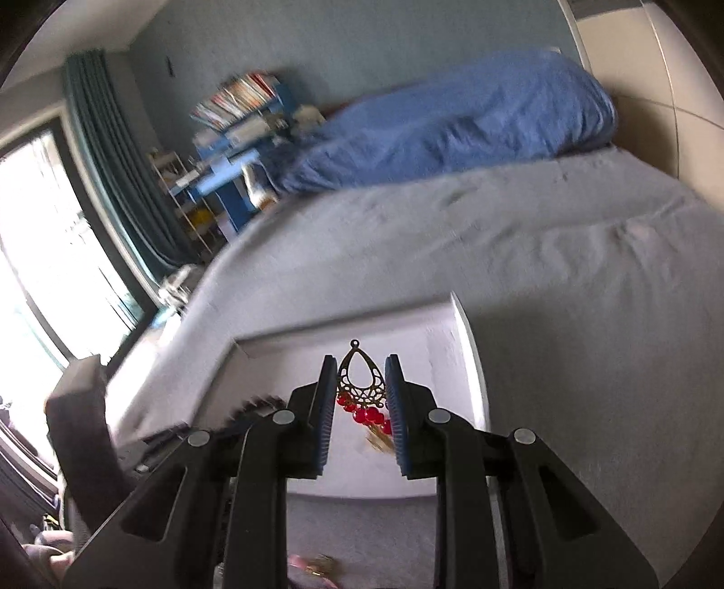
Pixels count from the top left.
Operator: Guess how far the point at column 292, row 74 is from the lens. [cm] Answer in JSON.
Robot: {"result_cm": 130.0}
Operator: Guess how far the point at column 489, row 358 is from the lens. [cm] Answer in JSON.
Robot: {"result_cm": 23.5}
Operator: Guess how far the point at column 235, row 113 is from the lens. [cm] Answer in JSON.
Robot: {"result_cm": 133.8}
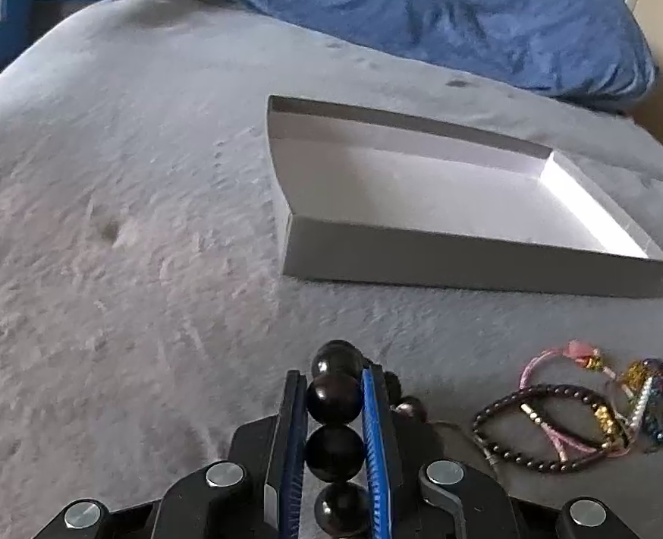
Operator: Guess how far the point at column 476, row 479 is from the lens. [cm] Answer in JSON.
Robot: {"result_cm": 7.4}
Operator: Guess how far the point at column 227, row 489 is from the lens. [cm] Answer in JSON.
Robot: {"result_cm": 7.3}
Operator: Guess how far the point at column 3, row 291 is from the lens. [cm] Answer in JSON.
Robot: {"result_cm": 17.9}
